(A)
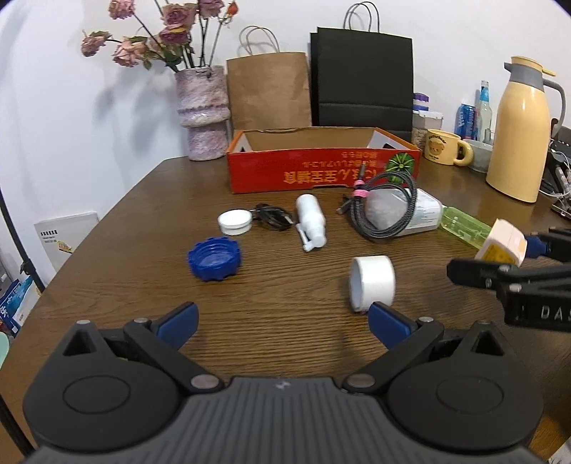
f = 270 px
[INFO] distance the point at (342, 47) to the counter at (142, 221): 58 centimeters
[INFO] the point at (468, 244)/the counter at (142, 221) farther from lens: the counter at (142, 221)
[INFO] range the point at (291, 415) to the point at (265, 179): 40 centimeters
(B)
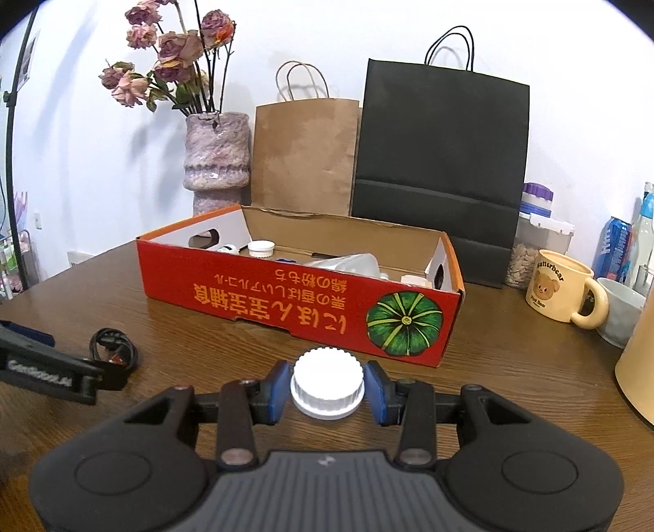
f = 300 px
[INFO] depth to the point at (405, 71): 35 centimeters
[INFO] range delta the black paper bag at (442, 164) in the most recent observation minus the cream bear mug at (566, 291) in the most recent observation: 7 centimeters
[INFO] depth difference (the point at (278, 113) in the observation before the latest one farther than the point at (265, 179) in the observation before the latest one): 20 centimeters
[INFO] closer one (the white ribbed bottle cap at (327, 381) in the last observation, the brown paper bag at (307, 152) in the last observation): the white ribbed bottle cap
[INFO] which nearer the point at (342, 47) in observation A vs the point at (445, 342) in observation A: the point at (445, 342) in observation A
